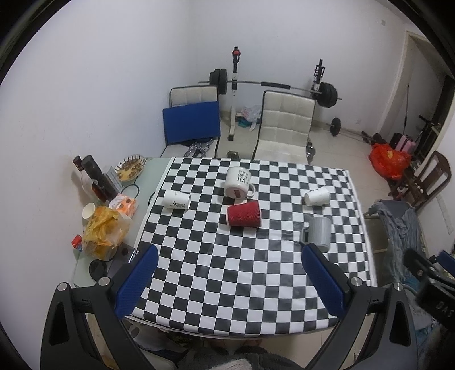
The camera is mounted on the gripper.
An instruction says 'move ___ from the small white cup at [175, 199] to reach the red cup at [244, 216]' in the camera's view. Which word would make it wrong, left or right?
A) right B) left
B) left
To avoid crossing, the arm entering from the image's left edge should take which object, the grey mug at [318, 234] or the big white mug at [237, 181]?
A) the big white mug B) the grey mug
A) the big white mug
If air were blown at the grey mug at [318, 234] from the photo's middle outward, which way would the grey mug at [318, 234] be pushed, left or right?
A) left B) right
B) right
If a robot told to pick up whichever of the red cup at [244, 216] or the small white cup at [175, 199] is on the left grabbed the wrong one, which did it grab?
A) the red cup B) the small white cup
A) the red cup
